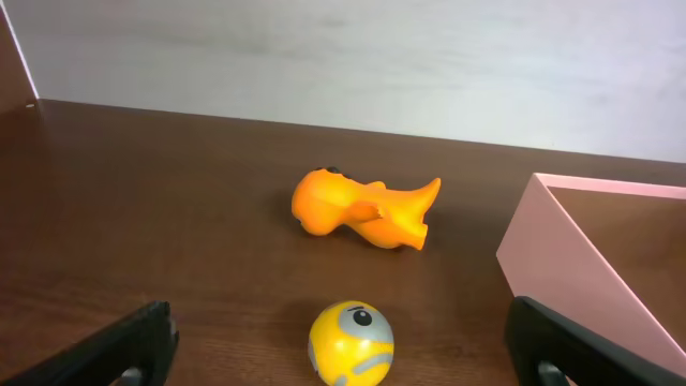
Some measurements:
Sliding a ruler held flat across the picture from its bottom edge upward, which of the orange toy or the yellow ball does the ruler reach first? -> the yellow ball
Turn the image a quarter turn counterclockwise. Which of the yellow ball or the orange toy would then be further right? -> the yellow ball
